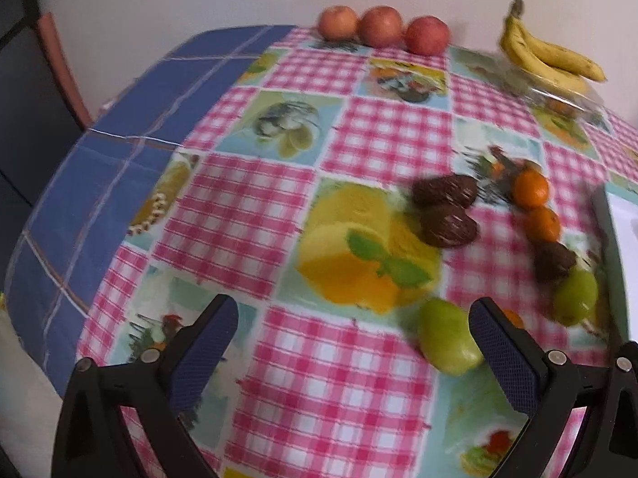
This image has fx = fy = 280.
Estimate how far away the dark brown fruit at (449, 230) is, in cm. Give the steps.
Actual size ≈ 3.3 cm
Opposite edges: (447, 203), (451, 247)
Size in the image = √((451 − 447)² + (247 − 203)²) = 44 px
Distance = focal length × actual size ÷ size in the image = 280 × 3.3 ÷ 44 = 21.0 cm
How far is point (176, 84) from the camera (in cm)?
35.9
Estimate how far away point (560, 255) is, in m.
0.179
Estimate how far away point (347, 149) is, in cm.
27.0
